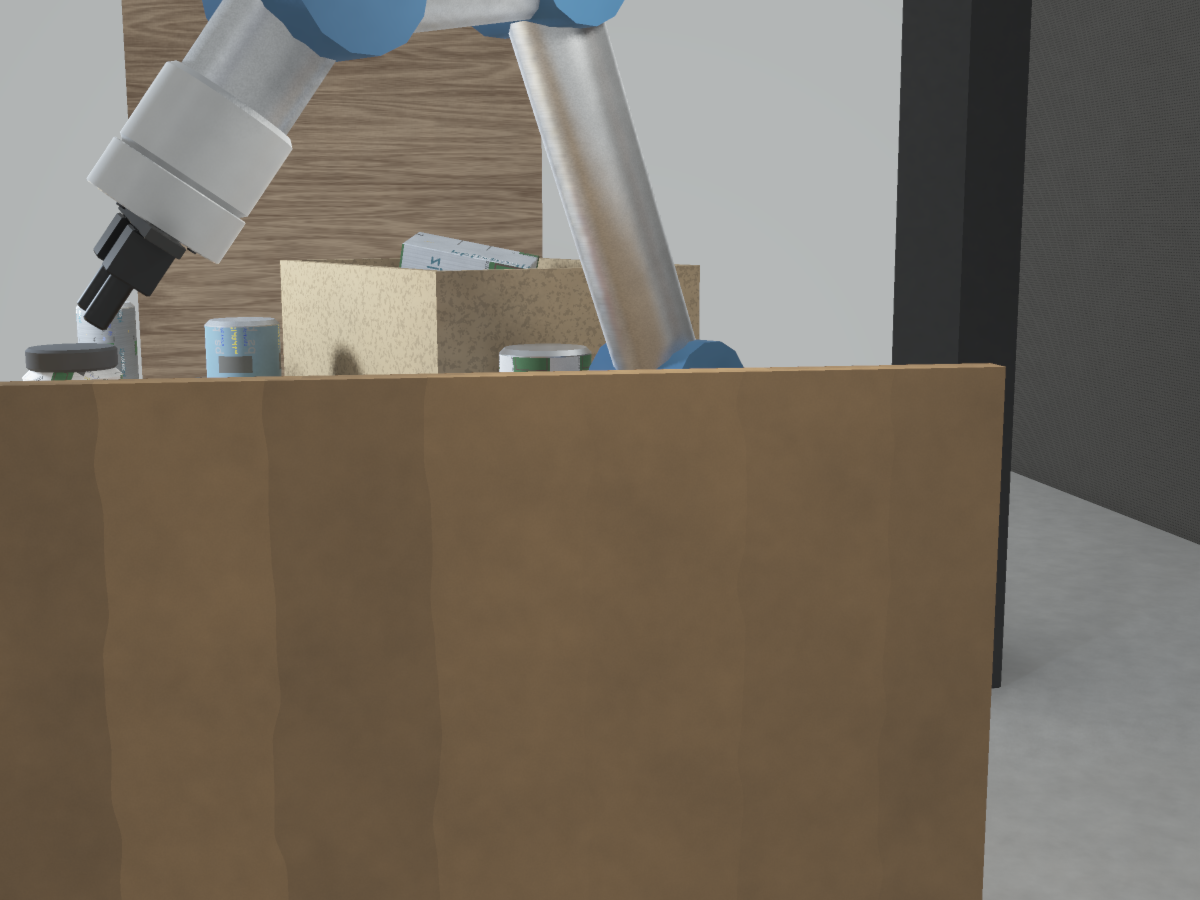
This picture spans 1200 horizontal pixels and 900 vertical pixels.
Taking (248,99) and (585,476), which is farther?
(585,476)

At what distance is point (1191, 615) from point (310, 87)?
3.48 meters

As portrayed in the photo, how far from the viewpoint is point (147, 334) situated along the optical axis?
8.892 ft

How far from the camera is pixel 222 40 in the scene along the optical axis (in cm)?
65.9

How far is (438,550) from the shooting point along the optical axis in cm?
74.4

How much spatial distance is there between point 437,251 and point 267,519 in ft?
2.14

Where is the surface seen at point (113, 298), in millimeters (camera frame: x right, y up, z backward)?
(-229, 71, -666)

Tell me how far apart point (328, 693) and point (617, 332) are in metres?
0.33

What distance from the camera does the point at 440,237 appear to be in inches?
55.04

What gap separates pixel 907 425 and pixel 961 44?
2.36 metres

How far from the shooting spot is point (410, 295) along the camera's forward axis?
1.18 m

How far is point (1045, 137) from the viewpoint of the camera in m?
5.39

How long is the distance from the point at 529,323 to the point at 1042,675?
2.35m

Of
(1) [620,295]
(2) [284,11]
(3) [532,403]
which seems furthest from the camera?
(1) [620,295]

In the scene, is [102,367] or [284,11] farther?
[102,367]

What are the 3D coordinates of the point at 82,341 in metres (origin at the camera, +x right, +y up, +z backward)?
(-0.487, 0.102, -1.328)

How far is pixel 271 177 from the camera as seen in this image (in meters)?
0.69

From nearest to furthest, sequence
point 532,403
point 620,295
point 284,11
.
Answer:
1. point 284,11
2. point 532,403
3. point 620,295

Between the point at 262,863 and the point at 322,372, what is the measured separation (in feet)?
2.28

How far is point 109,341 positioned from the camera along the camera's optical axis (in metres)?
1.32

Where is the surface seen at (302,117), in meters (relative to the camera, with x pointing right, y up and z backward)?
(-0.566, 0.633, -2.688)

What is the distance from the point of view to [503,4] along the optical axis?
79.3 centimetres

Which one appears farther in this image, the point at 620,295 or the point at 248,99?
the point at 620,295
